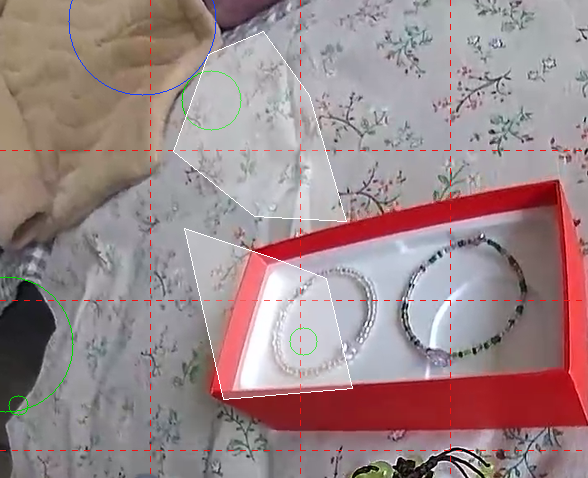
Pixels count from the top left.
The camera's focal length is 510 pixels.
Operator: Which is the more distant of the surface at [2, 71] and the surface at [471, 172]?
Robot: The surface at [2, 71]
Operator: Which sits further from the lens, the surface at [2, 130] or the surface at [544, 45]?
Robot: The surface at [2, 130]
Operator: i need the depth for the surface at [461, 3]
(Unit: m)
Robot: 0.369 m
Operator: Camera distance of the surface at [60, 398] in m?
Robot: 0.529 m
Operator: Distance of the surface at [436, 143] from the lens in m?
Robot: 0.338 m
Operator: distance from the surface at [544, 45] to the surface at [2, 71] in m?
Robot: 0.913 m
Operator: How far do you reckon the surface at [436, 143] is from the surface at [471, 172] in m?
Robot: 0.044 m
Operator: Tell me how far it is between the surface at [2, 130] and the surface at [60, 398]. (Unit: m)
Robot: 0.521 m
